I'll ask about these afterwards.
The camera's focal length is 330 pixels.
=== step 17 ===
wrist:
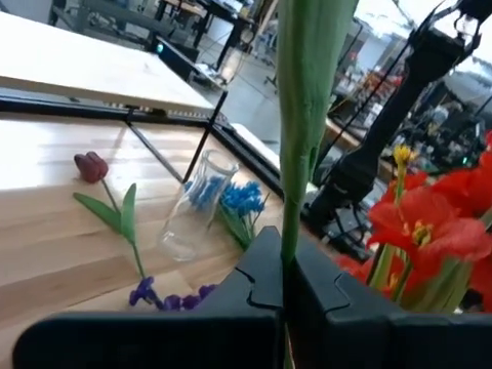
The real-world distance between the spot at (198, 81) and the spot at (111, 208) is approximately 4007 millimeters.
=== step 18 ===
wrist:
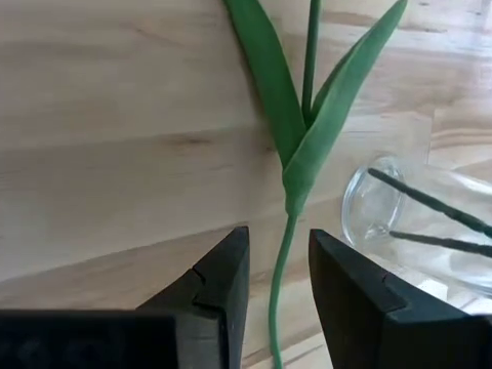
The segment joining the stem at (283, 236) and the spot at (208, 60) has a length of 93 millimeters.
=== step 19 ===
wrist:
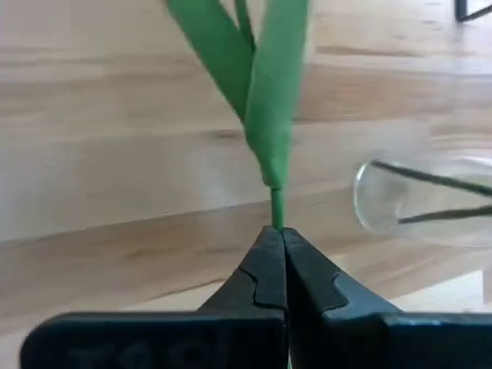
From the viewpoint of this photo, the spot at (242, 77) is 105 millimeters away.
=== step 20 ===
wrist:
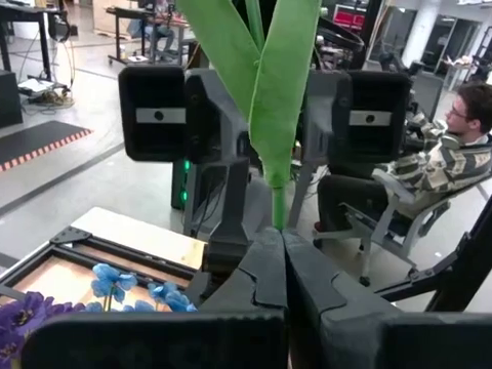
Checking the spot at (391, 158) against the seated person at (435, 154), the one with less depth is the spot at (391, 158).
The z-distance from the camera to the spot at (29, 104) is 3686 millimeters.
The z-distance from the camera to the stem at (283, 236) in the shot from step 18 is 172 millimeters.
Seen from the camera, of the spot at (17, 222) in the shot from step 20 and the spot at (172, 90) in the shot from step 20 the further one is the spot at (17, 222) in the shot from step 20.
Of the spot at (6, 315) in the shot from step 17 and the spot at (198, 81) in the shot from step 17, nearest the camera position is the spot at (6, 315) in the shot from step 17.
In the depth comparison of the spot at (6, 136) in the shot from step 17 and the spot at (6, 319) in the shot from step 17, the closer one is the spot at (6, 319) in the shot from step 17.
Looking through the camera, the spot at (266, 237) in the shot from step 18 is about 166 millimeters away.
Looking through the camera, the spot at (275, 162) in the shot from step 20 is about 109 millimeters away.
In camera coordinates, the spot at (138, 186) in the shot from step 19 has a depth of 177 millimeters.
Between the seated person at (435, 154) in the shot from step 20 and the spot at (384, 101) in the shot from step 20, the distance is 1589 millimeters.
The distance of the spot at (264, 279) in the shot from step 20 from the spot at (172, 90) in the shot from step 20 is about 170 millimeters.
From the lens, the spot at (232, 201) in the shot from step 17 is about 565 millimeters away.
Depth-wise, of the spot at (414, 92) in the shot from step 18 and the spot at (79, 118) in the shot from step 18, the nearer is the spot at (79, 118) in the shot from step 18.
